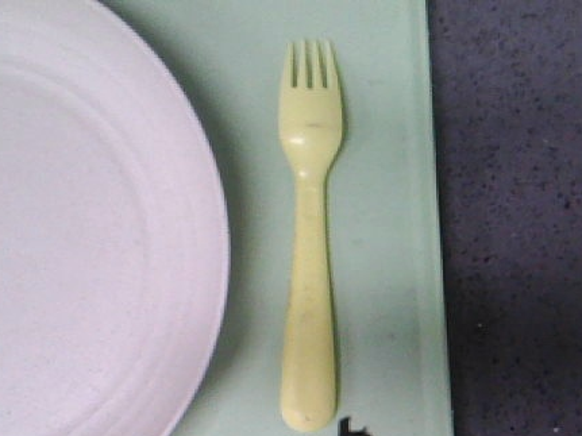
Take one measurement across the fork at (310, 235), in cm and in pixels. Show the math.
Actual size ≈ 16.0 cm
Opposite edges: (310, 41), (310, 431)
Size in the image = 431 - 41 = 390 px
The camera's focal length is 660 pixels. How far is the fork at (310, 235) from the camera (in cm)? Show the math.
Depth = focal length × actual size / size in the image = 660 × 16.0 / 390 = 27.1 cm
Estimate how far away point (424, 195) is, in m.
0.269
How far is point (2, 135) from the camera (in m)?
0.271
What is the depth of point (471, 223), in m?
0.275
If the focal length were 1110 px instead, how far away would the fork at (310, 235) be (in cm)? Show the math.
Depth = focal length × actual size / size in the image = 1110 × 16.0 / 390 = 45.5 cm
